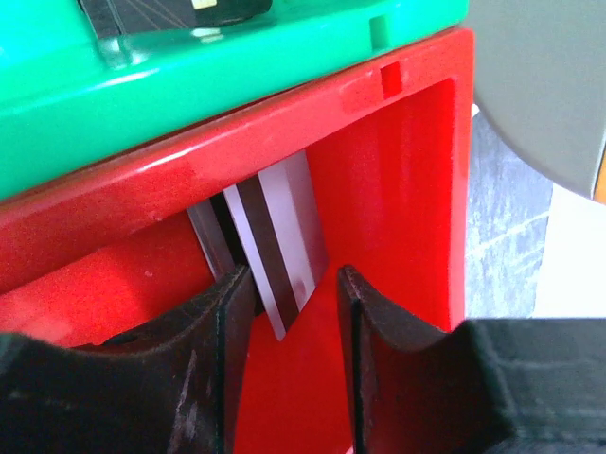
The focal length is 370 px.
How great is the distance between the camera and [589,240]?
16.64 inches

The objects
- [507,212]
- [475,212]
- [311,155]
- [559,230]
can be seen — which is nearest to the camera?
[311,155]

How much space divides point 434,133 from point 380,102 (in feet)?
0.11

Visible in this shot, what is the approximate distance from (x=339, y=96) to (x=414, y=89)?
24mm

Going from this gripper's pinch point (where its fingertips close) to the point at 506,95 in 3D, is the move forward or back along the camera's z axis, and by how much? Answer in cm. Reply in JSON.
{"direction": "forward", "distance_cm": 2.5}

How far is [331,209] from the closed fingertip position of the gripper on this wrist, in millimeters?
33

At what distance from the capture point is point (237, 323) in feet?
0.36

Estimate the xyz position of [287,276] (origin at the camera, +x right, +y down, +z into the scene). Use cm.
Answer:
(-1.1, 2.4, 17.4)

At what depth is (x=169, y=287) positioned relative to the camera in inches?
5.74

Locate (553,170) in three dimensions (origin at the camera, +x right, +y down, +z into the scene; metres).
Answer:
(0.112, -0.025, 0.169)

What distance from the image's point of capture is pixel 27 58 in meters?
0.10

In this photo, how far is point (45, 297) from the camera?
11.8cm

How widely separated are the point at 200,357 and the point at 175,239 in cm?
7.5

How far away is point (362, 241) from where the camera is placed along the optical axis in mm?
163

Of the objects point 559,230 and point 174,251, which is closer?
point 174,251

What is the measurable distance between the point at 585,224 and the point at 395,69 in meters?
0.45

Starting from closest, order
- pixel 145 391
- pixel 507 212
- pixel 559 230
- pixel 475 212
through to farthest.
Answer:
pixel 145 391
pixel 475 212
pixel 507 212
pixel 559 230

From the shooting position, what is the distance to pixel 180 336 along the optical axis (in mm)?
75

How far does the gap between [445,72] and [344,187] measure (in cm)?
6.8

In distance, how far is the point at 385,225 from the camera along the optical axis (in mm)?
145

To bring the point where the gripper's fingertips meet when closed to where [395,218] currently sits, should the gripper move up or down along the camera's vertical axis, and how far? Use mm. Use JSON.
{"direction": "up", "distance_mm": 19}

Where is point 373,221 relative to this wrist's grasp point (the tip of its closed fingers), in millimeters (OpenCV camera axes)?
(29, -18, 0)

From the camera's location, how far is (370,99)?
7.9cm

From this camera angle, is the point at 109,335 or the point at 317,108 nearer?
the point at 317,108

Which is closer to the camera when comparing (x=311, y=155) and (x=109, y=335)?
(x=109, y=335)

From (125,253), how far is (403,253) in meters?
0.10

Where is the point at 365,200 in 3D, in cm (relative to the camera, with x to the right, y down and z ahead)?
(2.2, -0.9, 14.8)
